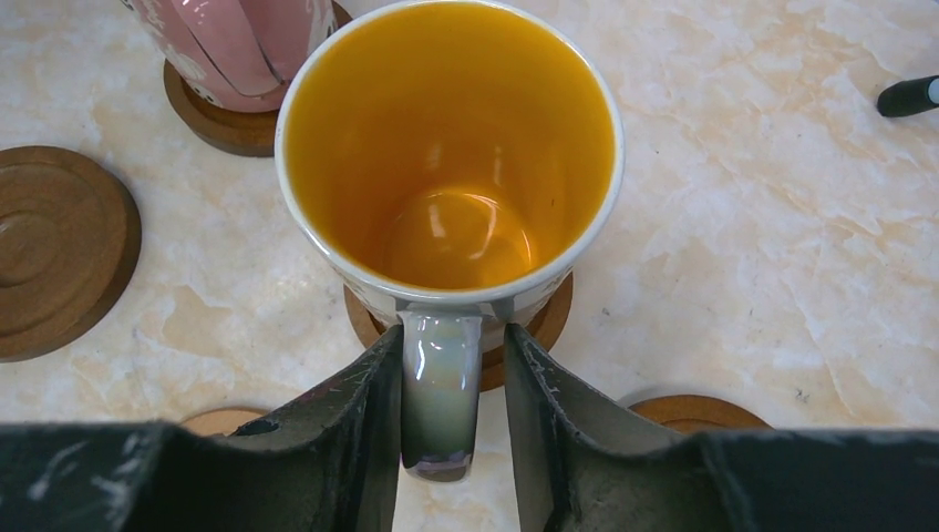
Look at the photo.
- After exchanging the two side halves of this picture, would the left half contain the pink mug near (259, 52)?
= no
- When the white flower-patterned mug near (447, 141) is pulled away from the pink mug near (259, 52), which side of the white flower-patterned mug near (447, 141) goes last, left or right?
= left
